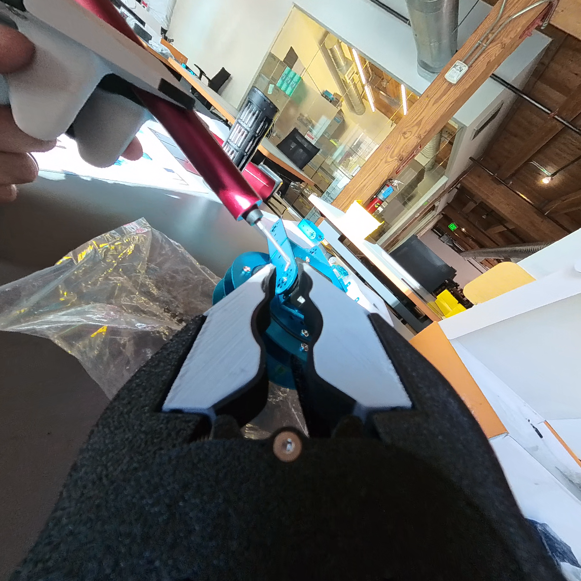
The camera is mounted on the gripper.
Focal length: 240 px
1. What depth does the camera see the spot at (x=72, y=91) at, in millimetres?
About 113 mm.
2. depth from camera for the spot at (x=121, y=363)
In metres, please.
About 0.149 m.
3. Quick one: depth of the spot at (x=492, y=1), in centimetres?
About 258.4 cm.
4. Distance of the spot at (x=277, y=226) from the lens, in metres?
About 0.221 m.
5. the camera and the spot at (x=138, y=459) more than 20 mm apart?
Yes.
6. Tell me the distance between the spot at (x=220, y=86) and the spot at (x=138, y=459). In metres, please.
About 6.210 m.
